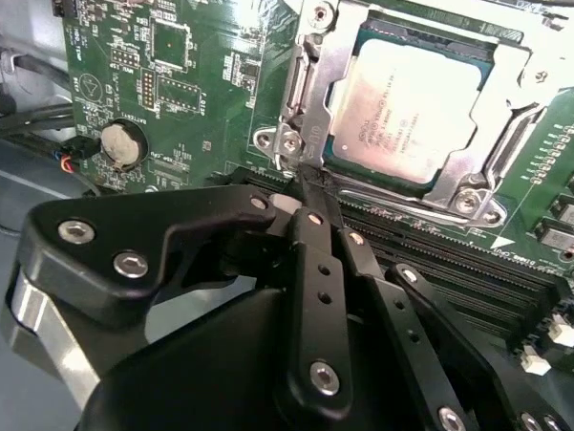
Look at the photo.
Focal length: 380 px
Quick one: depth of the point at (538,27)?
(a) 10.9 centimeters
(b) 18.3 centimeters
(a) 10.9 centimeters
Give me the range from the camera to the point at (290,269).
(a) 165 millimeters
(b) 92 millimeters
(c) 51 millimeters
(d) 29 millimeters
(b) 92 millimeters
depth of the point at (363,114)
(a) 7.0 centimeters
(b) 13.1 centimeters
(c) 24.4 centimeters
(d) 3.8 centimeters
(b) 13.1 centimeters
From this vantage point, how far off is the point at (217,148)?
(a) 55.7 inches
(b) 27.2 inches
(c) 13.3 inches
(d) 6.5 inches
(d) 6.5 inches
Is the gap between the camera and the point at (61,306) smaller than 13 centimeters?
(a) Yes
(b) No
(a) Yes
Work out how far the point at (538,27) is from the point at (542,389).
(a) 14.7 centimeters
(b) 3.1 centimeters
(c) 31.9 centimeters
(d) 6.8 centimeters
(a) 14.7 centimeters
